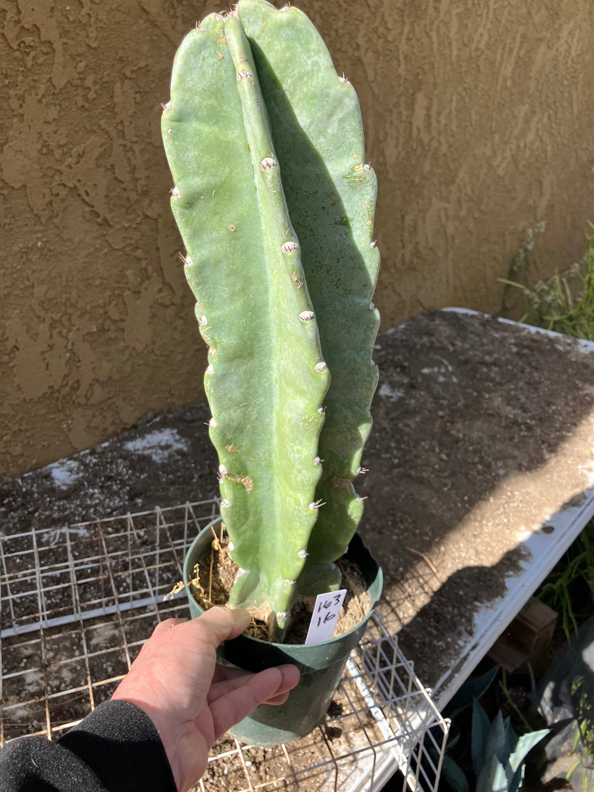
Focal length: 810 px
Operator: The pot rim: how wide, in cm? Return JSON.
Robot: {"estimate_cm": 13.6}
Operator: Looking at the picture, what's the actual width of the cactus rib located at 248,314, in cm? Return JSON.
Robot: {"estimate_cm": 7.4}
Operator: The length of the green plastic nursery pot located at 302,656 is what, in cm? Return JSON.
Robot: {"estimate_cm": 17.1}
